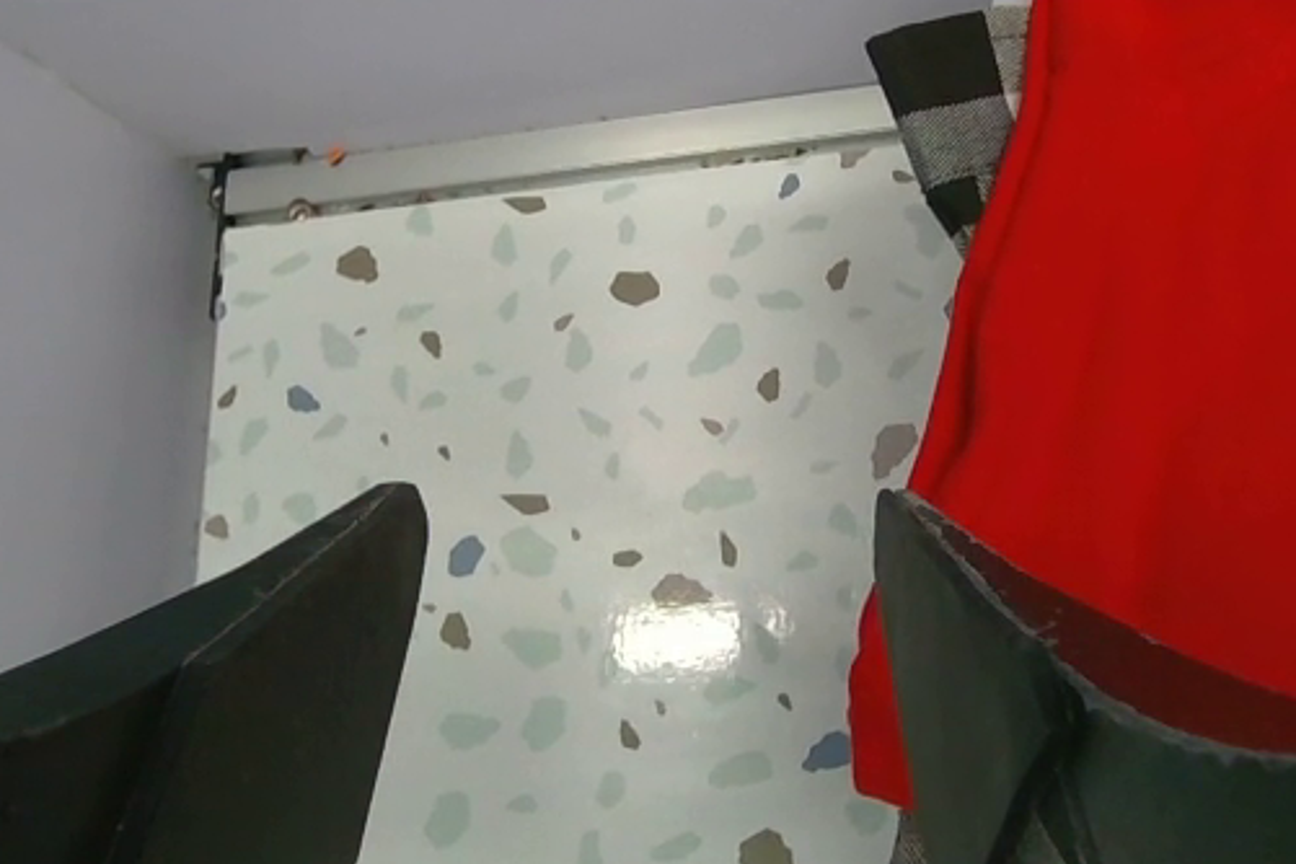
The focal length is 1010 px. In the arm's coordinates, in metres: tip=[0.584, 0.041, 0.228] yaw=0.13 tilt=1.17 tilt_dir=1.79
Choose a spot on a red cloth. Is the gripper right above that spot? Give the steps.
Red cloth: pixel (1222, 404)
Spot straight below the gripper: (783, 603)
Gap right in the image: about 0.111 m
Gap up in the image: about 0.035 m
Image right, in the arm's axes = (cos(yaw), sin(yaw)) = (cos(0.13), sin(0.13)) = (0.992, 0.130)
Image up, in the arm's axes = (-sin(yaw), cos(yaw)) = (-0.130, 0.992)
Move = gap right * image right + gap up * image up = 0.111 * (0.992, 0.130) + 0.035 * (-0.130, 0.992) = (0.106, 0.049) m
Target = tip + move = (0.584, 0.041) + (0.106, 0.049) = (0.690, 0.090) m
Length of the move = sqrt(0.106^2 + 0.049^2) = 0.117 m
Lined up (within 0.02 m)? 0.117 >= 0.02, so no
